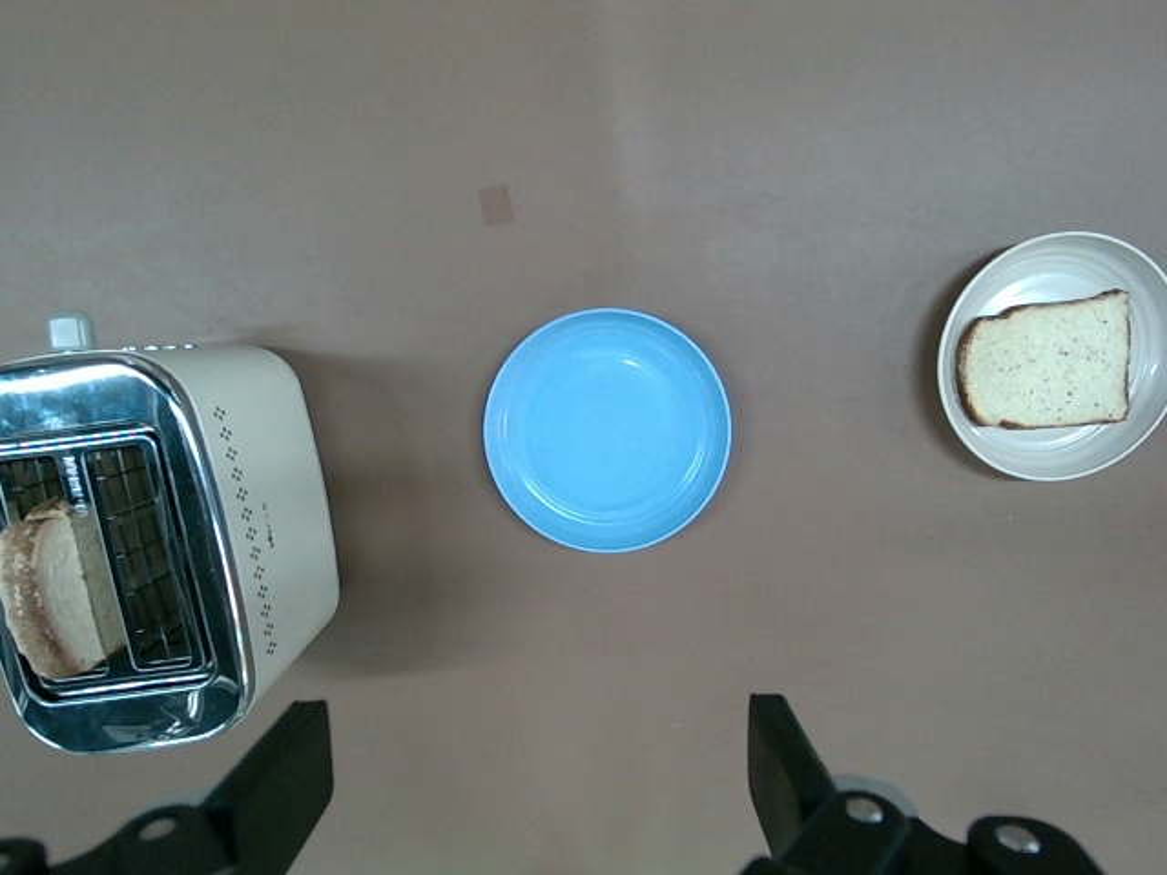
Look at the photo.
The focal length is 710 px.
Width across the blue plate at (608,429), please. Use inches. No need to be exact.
8
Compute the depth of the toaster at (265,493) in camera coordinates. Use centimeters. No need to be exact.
48
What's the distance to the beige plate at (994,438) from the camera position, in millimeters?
583
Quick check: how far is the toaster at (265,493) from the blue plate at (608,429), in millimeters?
263
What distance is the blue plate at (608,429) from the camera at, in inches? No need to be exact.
23
